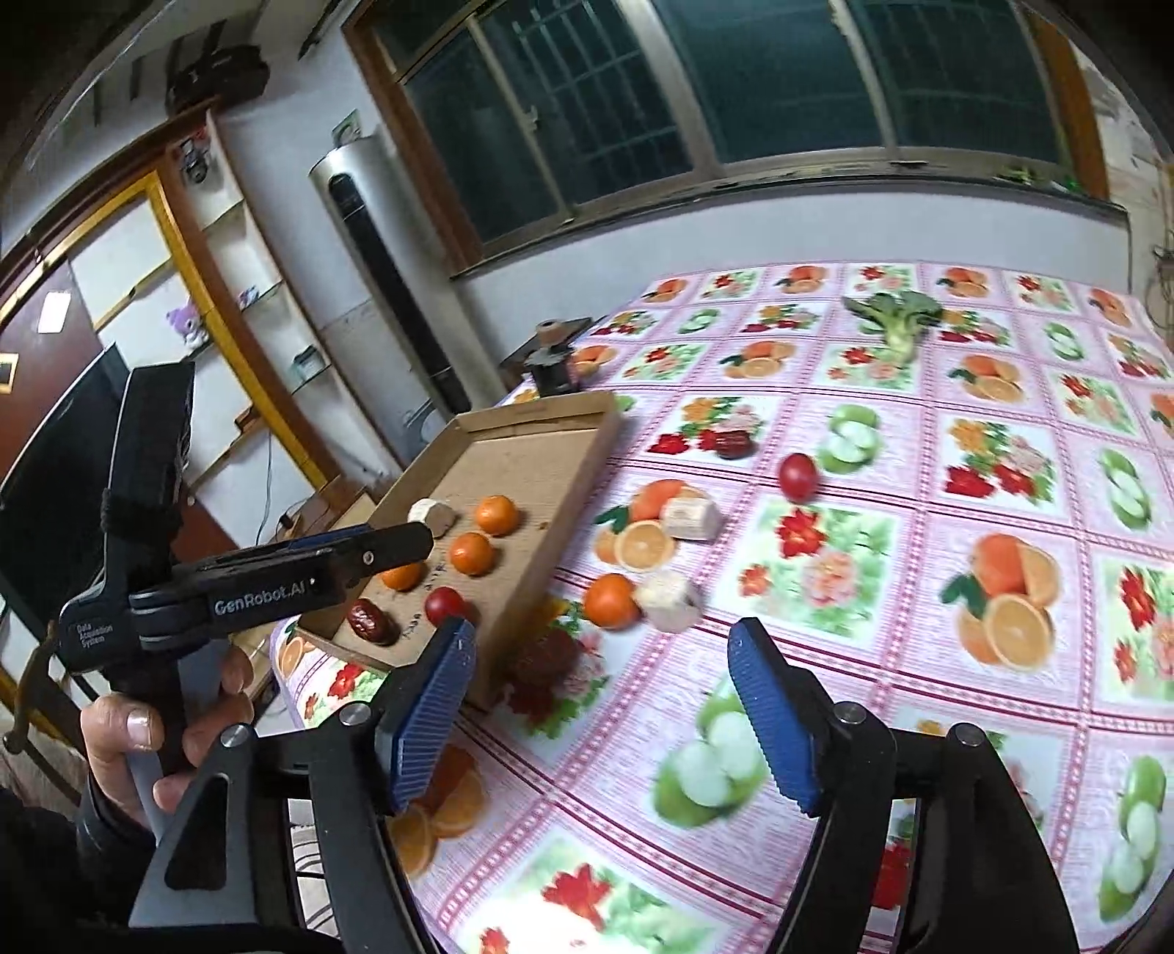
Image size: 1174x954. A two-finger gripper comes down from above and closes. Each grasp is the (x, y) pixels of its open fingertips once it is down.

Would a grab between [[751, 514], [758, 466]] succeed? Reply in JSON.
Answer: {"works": false, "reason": "misses"}

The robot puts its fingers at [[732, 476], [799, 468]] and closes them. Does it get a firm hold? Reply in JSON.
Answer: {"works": false, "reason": "finger_hits_object"}

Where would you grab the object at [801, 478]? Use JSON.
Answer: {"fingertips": [[763, 491], [834, 484]]}

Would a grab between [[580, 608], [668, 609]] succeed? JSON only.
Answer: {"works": false, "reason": "finger_hits_object"}

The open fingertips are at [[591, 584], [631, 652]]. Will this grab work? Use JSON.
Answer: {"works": true}

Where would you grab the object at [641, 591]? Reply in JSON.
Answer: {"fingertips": [[581, 617], [710, 590]]}

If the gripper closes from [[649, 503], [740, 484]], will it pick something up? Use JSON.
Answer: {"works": false, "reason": "misses"}

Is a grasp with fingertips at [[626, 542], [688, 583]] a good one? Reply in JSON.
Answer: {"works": false, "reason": "misses"}

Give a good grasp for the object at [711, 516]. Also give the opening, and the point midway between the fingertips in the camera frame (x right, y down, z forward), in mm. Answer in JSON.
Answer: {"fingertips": [[646, 532], [743, 518]], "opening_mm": 67, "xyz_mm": [62, 14, 294]}

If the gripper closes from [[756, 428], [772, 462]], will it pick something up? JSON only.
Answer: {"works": false, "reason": "misses"}

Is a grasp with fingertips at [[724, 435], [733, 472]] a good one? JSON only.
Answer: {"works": true}

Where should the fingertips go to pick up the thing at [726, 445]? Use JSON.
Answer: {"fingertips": [[710, 469], [757, 434]]}

